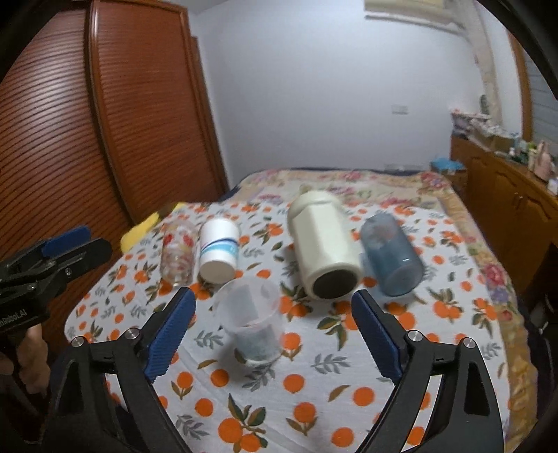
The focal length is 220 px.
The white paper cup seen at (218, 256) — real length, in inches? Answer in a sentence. End to end, the white paper cup seen at (218, 256) spans about 4.2 inches.
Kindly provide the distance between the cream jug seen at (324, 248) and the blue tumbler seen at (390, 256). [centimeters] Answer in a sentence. The vector from the cream jug seen at (324, 248) to the blue tumbler seen at (390, 256) has a length of 8.0 centimeters.
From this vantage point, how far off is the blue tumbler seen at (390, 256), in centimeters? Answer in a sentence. Measured from the camera, the blue tumbler seen at (390, 256) is 22.0 centimeters away.
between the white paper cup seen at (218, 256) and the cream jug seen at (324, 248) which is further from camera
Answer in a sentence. Between the white paper cup seen at (218, 256) and the cream jug seen at (324, 248), the more distant from the lens is the white paper cup.
